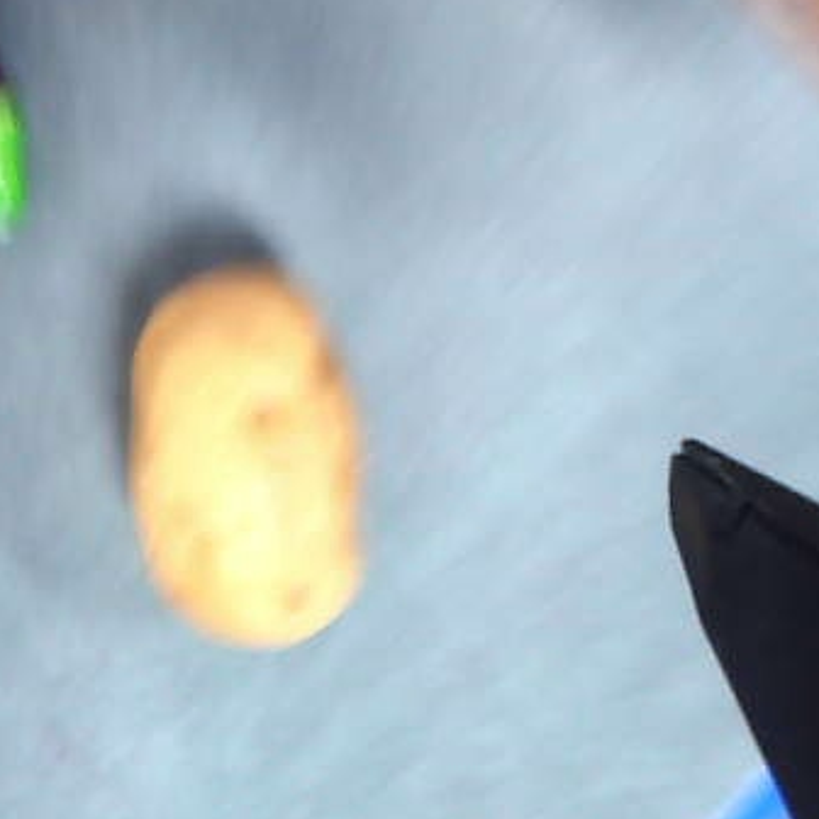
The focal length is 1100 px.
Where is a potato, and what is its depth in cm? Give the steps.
Pixel: (244, 466)
Opposite edges: (240, 266), (248, 644)
Span in the image = √((248 − 240)² + (644 − 266)²) = 378 px
Physical span ≈ 8.9 cm
Distance = focal length × physical span / span in the image = 1100 × 8.9 / 378 = 25.9 cm
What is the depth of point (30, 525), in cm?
29.4
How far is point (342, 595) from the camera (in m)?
0.263
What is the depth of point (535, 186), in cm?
31.0
